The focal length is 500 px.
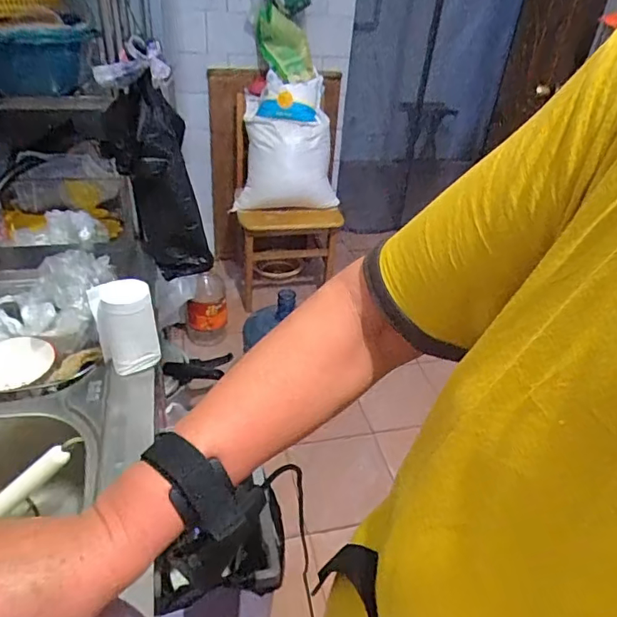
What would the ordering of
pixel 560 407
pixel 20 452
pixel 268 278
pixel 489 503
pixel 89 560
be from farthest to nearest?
pixel 268 278
pixel 20 452
pixel 89 560
pixel 489 503
pixel 560 407

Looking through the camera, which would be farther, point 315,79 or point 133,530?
point 315,79

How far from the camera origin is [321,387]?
337 millimetres

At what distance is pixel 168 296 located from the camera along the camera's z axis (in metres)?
1.289

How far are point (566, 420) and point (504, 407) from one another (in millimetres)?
35

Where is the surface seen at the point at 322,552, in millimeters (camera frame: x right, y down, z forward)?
(36, 620, 1272)

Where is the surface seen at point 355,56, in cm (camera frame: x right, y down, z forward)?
(20.3, -109.7, 218.2)

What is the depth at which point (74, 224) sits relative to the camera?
38.57 inches

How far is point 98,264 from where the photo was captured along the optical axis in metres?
0.859

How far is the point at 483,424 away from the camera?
0.246 metres

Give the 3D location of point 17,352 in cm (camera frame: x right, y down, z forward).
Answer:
(-47.1, 7.1, 81.2)

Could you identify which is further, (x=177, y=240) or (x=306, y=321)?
(x=177, y=240)

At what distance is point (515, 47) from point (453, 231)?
2.312 meters

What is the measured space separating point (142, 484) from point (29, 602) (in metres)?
0.077

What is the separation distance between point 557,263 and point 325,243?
180.1 cm

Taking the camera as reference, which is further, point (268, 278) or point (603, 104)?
point (268, 278)

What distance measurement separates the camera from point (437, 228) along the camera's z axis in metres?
0.302

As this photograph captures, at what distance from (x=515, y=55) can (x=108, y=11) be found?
1.945 m

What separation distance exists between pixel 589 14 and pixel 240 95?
1.256 metres

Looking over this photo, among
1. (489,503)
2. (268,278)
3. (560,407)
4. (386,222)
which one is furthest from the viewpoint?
(386,222)

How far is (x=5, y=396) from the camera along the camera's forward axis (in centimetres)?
70.7

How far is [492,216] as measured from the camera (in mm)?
271

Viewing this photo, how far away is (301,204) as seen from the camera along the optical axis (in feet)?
6.383
